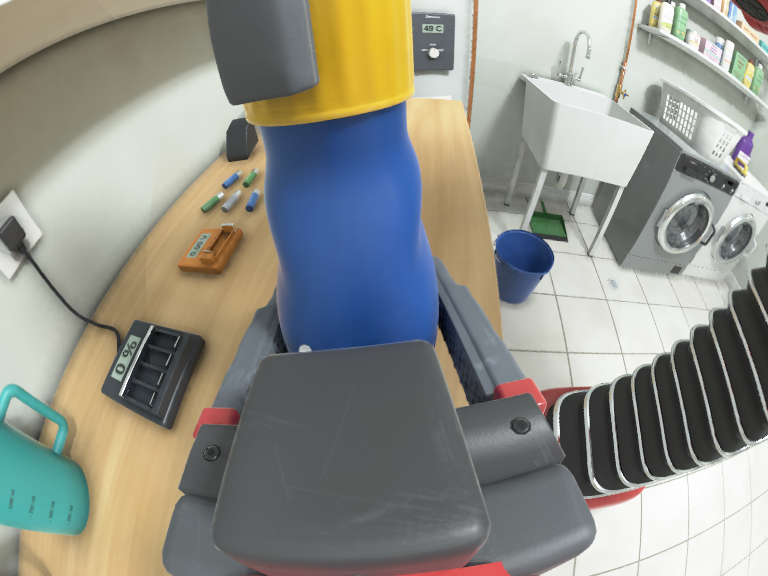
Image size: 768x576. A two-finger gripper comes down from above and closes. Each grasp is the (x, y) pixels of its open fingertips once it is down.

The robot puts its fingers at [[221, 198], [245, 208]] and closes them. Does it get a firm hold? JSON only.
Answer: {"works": false, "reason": "blocked"}

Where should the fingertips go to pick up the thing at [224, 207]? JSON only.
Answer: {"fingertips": [[216, 219], [248, 188]]}

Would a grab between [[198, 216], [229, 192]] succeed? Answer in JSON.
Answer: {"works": true}

